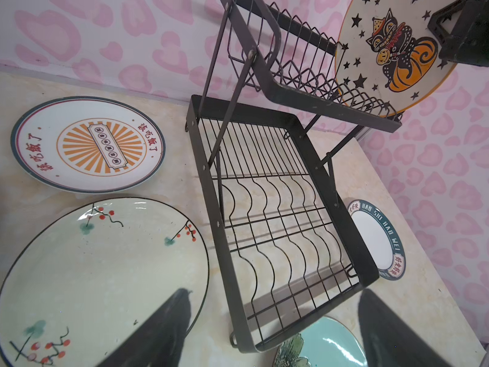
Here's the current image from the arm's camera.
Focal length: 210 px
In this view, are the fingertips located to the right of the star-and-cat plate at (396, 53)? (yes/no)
No

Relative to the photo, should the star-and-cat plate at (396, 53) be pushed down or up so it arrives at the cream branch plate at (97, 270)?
Down

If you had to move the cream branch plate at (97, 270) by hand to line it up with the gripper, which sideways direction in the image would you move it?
Right

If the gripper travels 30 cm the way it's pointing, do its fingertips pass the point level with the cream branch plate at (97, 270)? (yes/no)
Yes

